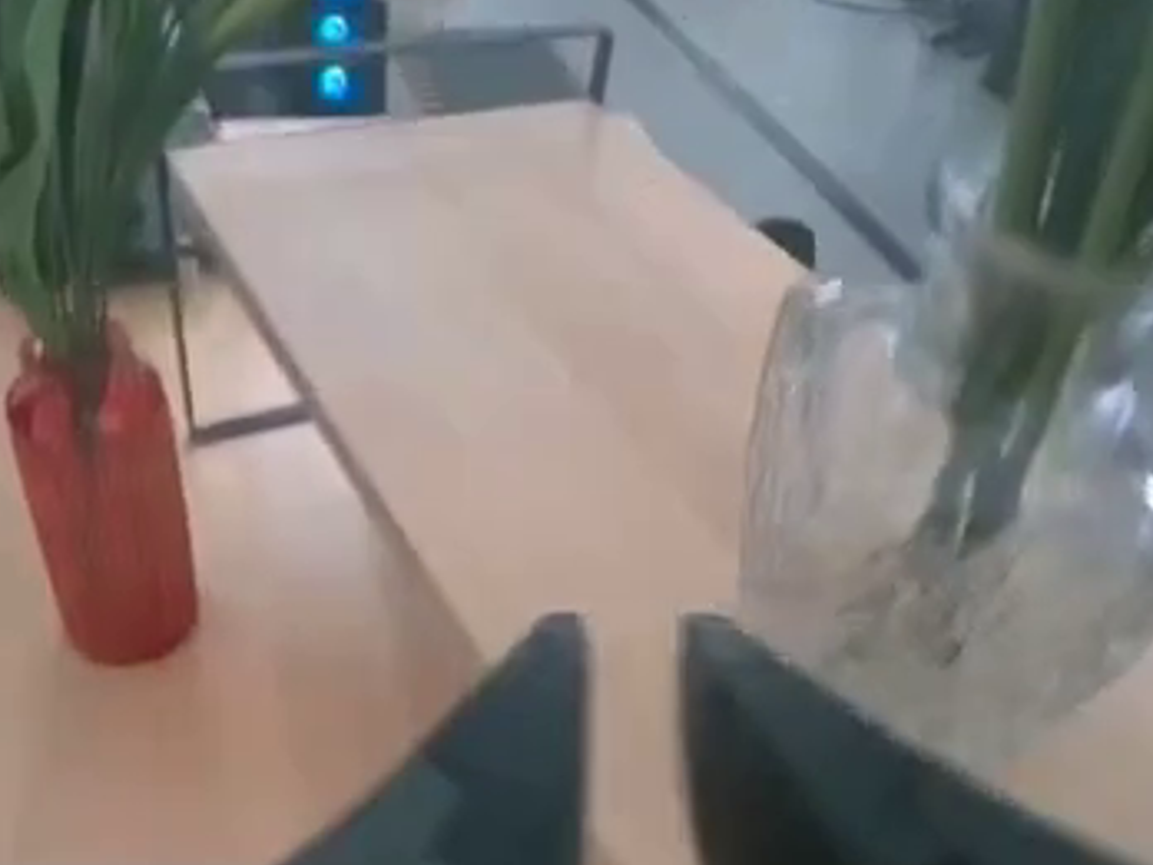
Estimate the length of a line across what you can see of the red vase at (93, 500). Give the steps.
Real size ≈ 5.0 cm
Opposite edges: (33, 512), (179, 483)
Size in the image = sqrt((179 - 33)^2 + (512 - 483)^2) = 149 px
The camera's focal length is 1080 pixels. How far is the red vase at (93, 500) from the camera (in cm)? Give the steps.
Depth = focal length * real size / size in the image = 1080 * 5.0 / 149 = 36.2 cm
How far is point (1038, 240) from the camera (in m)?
0.17
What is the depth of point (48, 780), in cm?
37.5
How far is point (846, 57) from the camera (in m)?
3.21
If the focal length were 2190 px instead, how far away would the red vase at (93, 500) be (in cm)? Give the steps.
Depth = focal length * real size / size in the image = 2190 * 5.0 / 149 = 73.5 cm
